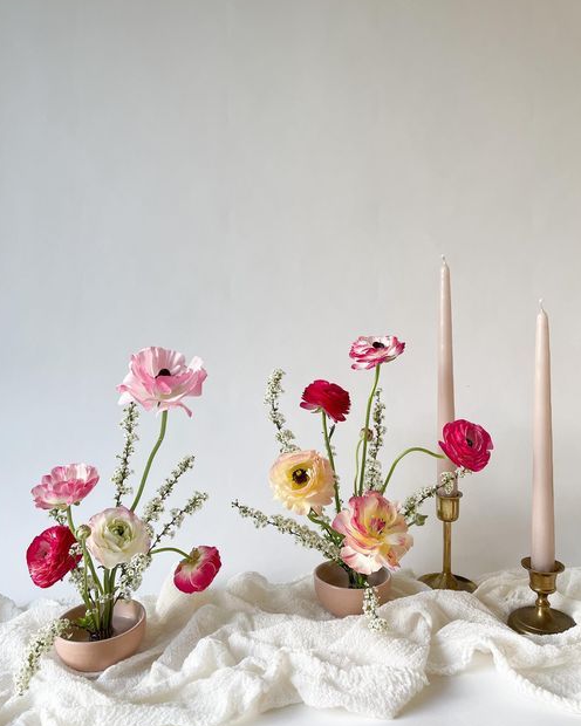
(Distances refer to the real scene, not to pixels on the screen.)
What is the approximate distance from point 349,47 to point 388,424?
552mm

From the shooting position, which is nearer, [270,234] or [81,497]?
[81,497]

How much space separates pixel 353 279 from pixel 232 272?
18cm

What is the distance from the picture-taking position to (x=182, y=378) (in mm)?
646

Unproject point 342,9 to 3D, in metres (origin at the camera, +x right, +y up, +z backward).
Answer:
(0.08, 0.51, -0.97)

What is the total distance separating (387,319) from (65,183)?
1.62 feet

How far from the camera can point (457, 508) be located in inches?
32.6

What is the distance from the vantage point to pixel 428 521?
99 centimetres

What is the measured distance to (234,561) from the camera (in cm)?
96

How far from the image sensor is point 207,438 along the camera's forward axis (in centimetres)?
98

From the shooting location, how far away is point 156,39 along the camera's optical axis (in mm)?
941

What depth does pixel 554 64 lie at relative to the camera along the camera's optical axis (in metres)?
1.00

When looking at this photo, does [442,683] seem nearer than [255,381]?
Yes

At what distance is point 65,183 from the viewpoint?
93 cm

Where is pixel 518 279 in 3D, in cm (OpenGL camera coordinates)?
(34, 13, -101)

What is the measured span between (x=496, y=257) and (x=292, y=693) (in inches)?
26.4

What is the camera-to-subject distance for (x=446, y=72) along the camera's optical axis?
988mm

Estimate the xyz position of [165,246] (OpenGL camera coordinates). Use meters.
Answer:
(-0.18, 0.17, -0.96)

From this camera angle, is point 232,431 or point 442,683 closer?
point 442,683

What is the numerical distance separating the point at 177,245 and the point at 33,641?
56cm

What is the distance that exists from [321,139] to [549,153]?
1.13 ft
